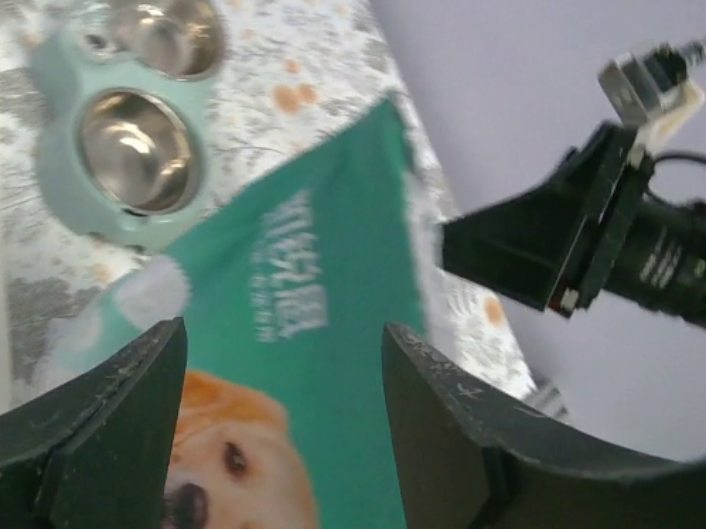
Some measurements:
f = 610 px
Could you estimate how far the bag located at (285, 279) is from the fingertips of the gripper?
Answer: The fingertips are 102mm from the bag located at (285, 279).
